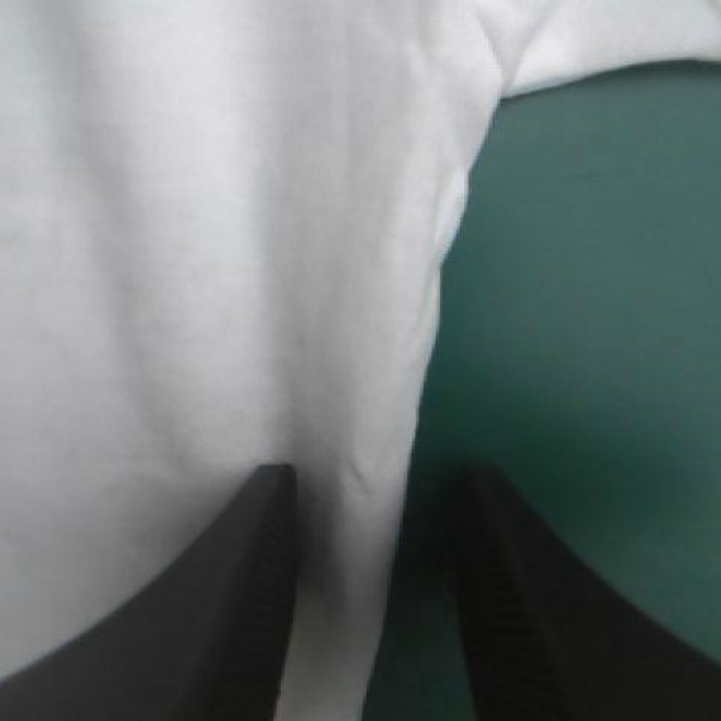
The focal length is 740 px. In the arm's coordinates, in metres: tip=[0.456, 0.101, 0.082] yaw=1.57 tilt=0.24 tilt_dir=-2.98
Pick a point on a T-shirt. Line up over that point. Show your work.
T-shirt: at (176, 214)
Going straight down, the gripper lands at: (377, 520)
Gap right in the image: about -0.032 m
Gap up in the image: about 0.049 m
Image right, in the arm's axes = (cos(yaw), sin(yaw)) = (cos(1.57), sin(1.57)) = (0.001, 1.000)
Image up, in the arm's axes = (-sin(yaw), cos(yaw)) = (-1.000, 0.001)
Move = gap right * image right + gap up * image up = -0.032 * (0.001, 1.000) + 0.049 * (-1.000, 0.001) = (-0.049, -0.032) m
New position = tip + move = (0.456, 0.101) + (-0.049, -0.032) = (0.407, 0.069) m
Length of the move = sqrt((-0.049)^2 + (-0.032)^2) = 0.059 m
Lined up already (within 0.02 m)? 0.059 >= 0.02, so no
